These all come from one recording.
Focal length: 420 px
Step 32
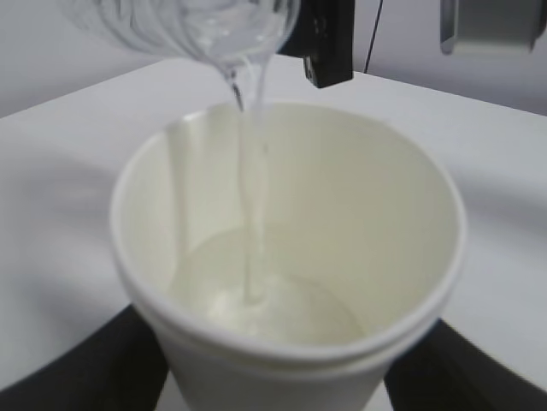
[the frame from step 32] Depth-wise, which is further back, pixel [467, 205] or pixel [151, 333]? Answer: pixel [467, 205]
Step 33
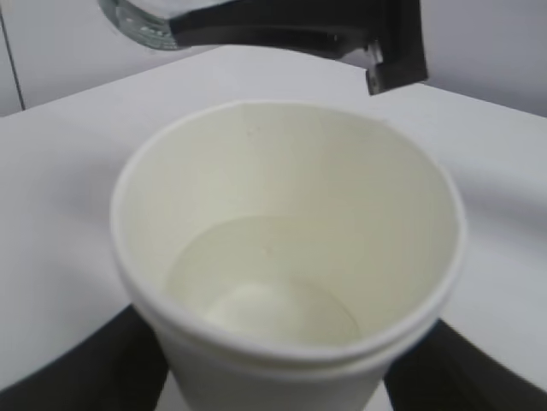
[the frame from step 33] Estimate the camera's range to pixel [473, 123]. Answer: 49.9 cm
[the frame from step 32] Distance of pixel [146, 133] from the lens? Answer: 39.9 cm
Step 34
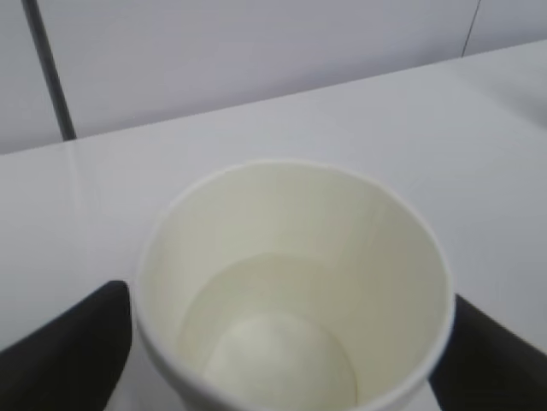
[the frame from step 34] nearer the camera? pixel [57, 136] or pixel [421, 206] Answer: pixel [421, 206]
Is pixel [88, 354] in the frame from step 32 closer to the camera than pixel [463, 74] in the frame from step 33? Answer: yes
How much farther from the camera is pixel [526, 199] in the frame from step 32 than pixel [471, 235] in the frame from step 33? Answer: 4.9 cm
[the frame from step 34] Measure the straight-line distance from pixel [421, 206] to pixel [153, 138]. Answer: 18.2 cm
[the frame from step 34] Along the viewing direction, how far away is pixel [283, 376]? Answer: 16.3 cm
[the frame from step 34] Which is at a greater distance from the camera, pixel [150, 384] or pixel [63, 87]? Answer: pixel [63, 87]
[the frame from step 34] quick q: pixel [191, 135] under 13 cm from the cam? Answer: no
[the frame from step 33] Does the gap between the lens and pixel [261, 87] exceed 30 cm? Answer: yes
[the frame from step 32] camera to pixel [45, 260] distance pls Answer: 24.7 cm
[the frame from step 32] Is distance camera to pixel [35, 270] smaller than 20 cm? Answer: no
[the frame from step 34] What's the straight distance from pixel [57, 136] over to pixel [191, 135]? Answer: 9.0 cm
